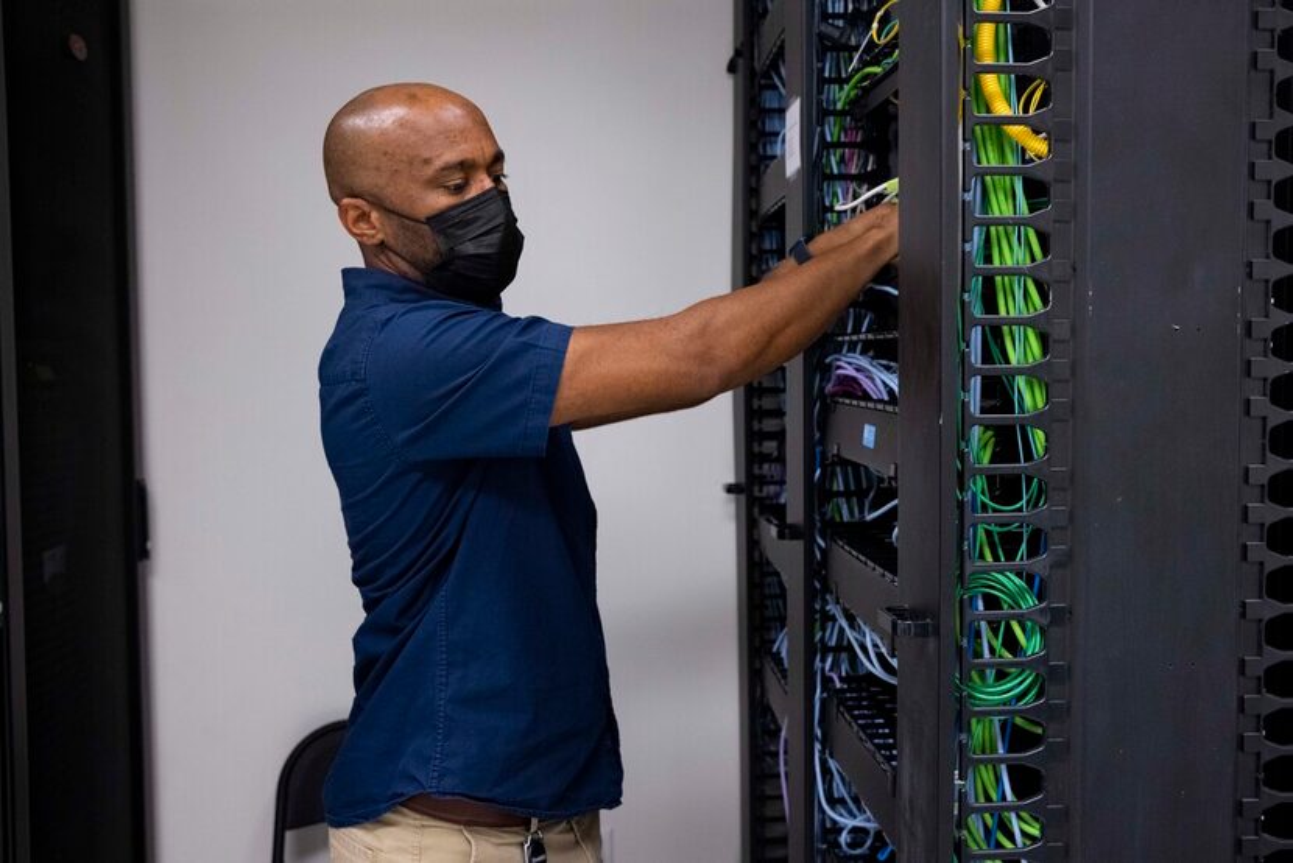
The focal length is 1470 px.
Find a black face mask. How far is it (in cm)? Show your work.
Pixel: (475, 248)
Edge pixels: (465, 299), (491, 189)
Apparent span = sqrt((491 - 465)^2 + (299 - 189)^2) = 113 px
True span ≈ 14.5 cm
Distance from the camera = focal length * true span / apparent span = 1470 * 14.5 / 113 = 188.6 cm
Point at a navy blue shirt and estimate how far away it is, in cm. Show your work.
Pixel: (465, 563)
Edge pixels: (422, 287), (502, 806)
Apparent span = sqrt((502 - 422)^2 + (806 - 287)^2) = 525 px
True span ≈ 65.8 cm
Distance from the camera = focal length * true span / apparent span = 1470 * 65.8 / 525 = 184.2 cm
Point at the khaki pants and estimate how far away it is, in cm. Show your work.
Pixel: (458, 840)
Edge pixels: (327, 840), (598, 840)
Apparent span = 598 - 327 = 271 px
True span ≈ 34.4 cm
Distance from the camera = focal length * true span / apparent span = 1470 * 34.4 / 271 = 186.6 cm
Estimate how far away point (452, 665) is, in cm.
182.9
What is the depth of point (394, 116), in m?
1.856
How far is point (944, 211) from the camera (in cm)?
139.9
